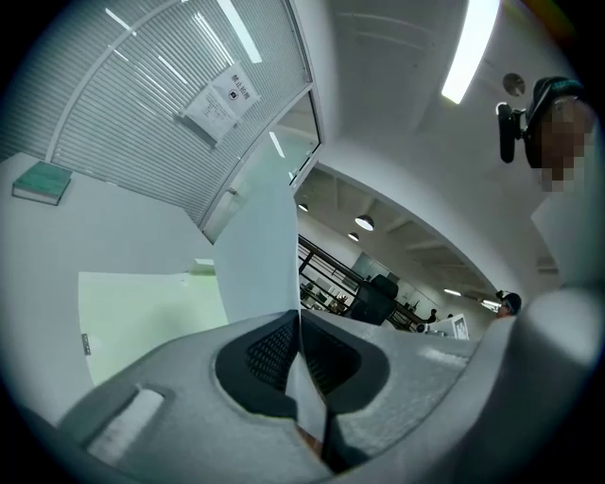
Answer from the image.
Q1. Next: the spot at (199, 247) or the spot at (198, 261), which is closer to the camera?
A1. The spot at (198, 261).

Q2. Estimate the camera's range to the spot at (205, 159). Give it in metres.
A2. 0.795 m.

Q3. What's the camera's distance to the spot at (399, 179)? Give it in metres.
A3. 1.759 m.

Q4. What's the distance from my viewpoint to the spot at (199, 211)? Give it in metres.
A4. 0.992 m.

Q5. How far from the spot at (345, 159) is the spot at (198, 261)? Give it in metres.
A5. 2.320 m.

